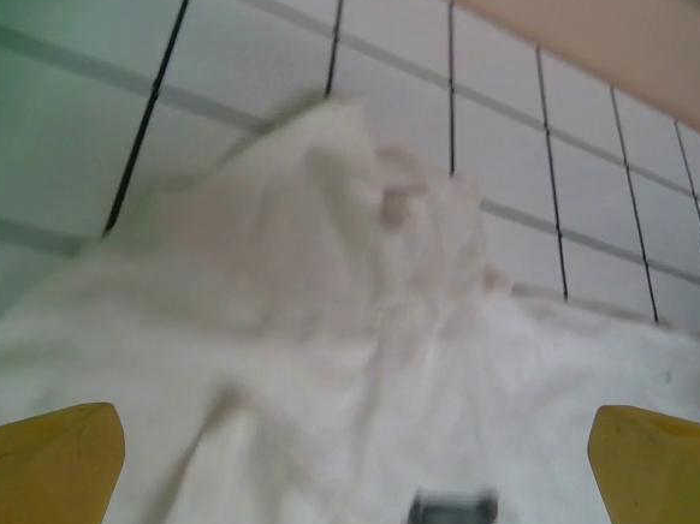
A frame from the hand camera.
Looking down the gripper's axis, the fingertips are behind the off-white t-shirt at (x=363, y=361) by 13.7 cm.
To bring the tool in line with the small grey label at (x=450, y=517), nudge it right.
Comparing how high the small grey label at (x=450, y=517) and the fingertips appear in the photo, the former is lower.
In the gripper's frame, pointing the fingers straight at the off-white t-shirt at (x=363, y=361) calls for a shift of 0.6 cm to the right and 9.4 cm down.
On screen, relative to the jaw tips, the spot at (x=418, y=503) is lower.
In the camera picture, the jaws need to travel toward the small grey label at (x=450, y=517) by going down.
